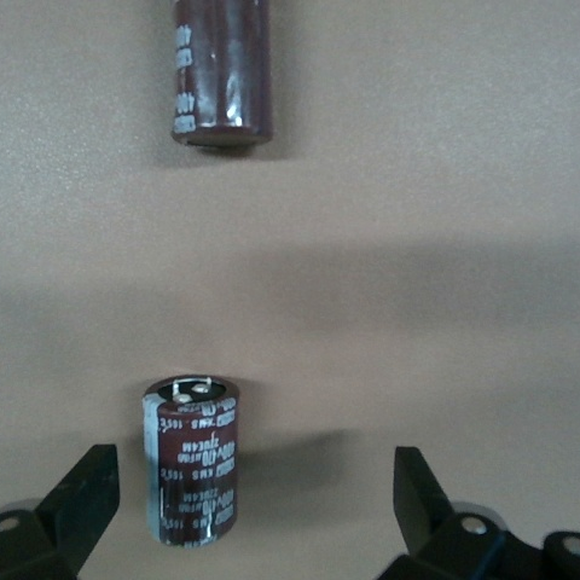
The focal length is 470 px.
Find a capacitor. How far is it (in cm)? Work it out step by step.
Position in the image: (191, 411)
Endpoints: (190, 376), (190, 546)
Size in pixels = 546 - 376 = 170 px
Physical size ≈ 5.2 cm
Distance from the camera = focal length · physical size / size in pixels = 470 · 5.2 / 170 = 14.4 cm
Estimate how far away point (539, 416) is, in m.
0.17
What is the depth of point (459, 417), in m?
0.17
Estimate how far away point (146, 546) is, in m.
0.17
